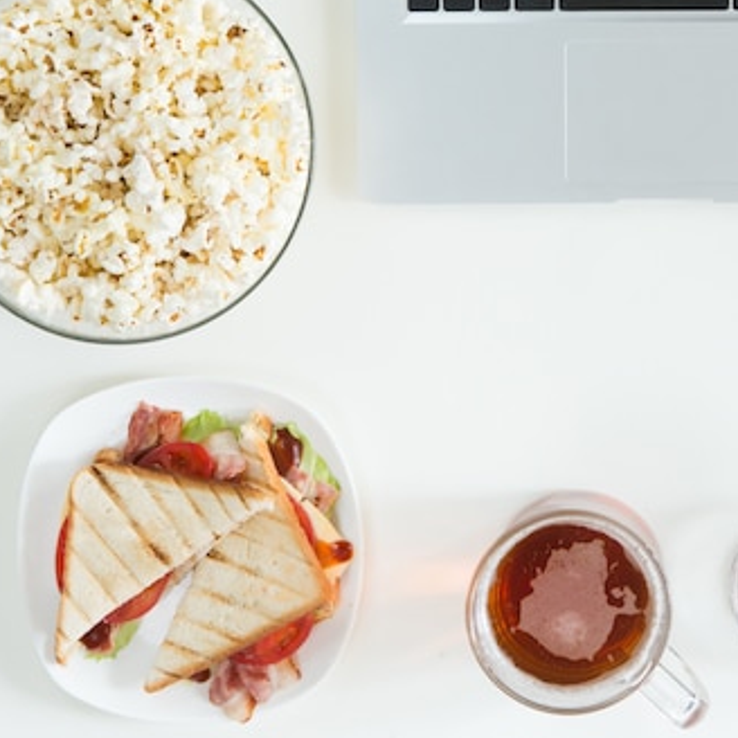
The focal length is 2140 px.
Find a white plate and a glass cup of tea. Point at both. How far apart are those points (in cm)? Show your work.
White plate: at (140, 653), depth ≈ 116.6 cm
Glass cup of tea: at (579, 613), depth ≈ 112.8 cm
Offset across the image ≈ 24.1 cm
Depth offset = 116.6 - 112.8 = 3.8 cm
Total distance = sqrt(offset across the image^2 + depth offset^2) = sqrt(24.1^2 + 3.8^2) = 24.4 cm
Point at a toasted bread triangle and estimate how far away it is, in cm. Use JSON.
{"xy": [244, 579], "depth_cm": 115.5}
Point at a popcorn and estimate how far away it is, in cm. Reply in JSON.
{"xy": [129, 149], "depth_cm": 108.8}
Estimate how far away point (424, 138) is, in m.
1.139
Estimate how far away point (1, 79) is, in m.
1.093
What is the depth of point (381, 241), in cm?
116.4
